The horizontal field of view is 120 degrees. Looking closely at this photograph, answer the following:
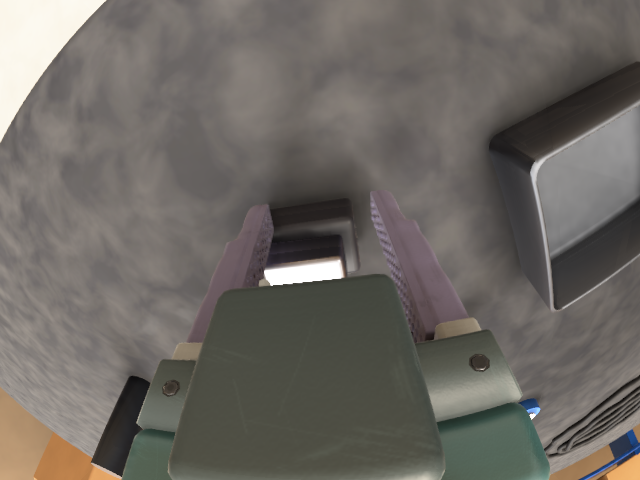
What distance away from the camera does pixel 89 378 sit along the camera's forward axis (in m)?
0.364

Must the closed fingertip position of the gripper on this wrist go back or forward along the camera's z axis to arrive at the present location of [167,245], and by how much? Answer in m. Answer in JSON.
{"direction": "forward", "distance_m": 0.052}

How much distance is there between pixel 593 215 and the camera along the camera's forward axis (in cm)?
18.7

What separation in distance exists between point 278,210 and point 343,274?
65mm

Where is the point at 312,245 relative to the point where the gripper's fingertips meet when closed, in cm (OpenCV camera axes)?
(-0.4, 1.9, -0.3)

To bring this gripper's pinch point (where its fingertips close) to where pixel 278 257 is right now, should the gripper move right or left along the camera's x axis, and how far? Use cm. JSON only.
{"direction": "left", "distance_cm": 2.2}

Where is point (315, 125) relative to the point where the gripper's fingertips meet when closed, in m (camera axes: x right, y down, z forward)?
(-0.003, -0.052, 0.004)

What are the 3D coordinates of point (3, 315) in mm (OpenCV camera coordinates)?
(-551, 131, 313)

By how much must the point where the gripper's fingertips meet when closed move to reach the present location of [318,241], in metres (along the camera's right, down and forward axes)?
(-0.001, 0.017, 0.000)

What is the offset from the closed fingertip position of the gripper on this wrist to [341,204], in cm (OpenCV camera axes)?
(1.3, -0.5, 1.7)

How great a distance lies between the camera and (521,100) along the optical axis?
6.04 inches

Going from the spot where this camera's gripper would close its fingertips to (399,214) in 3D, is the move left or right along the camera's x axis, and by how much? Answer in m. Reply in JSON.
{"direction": "right", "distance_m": 0.035}

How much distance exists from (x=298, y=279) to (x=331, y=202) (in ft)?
0.188

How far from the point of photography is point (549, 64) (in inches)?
5.40

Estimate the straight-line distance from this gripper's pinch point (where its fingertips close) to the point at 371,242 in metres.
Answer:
0.060

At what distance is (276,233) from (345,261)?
0.043 metres

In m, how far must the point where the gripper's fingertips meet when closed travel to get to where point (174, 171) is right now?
0.106

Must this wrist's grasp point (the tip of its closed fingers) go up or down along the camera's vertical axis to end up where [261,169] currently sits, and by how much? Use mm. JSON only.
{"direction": "up", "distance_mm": 28}

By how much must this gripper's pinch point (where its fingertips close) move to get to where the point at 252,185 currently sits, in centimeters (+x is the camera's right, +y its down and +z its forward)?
(-4.4, -1.9, 2.5)

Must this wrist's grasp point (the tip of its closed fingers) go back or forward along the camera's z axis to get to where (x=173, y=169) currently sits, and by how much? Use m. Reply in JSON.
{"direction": "forward", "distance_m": 0.020}
